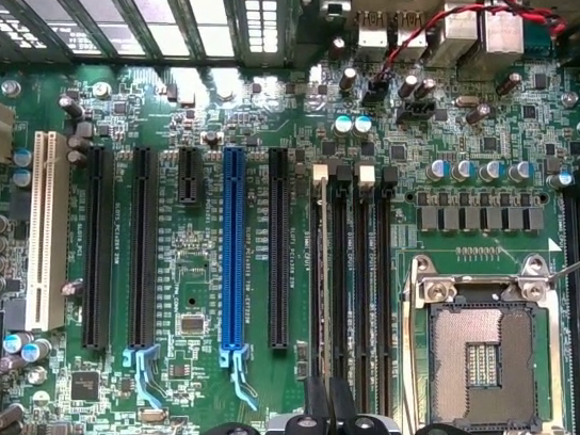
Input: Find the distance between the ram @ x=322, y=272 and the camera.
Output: Roughly 19.4 cm from the viewpoint.
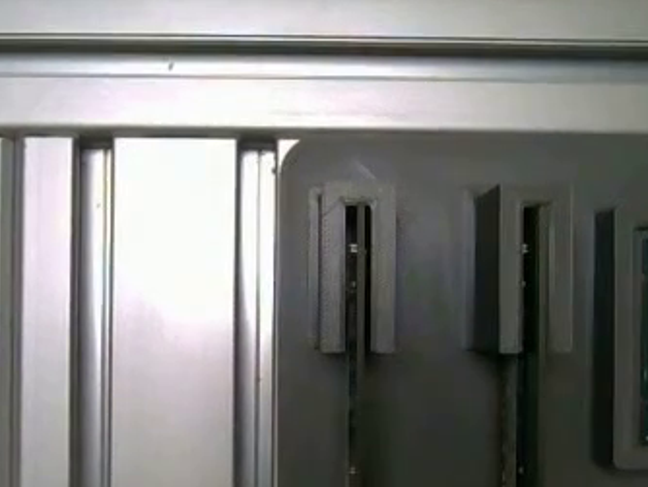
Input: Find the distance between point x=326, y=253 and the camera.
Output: Roughly 15.8 cm from the viewpoint.
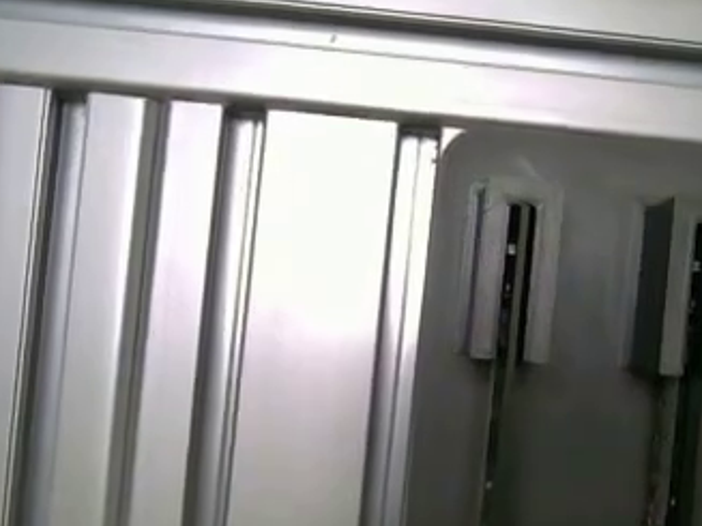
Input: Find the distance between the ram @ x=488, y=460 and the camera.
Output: Roughly 17.8 cm from the viewpoint.
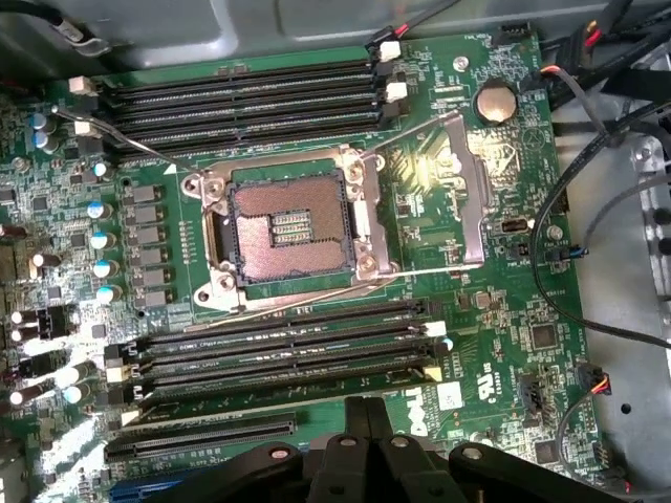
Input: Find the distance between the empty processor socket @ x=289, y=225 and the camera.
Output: Roughly 20.8 cm from the viewpoint.
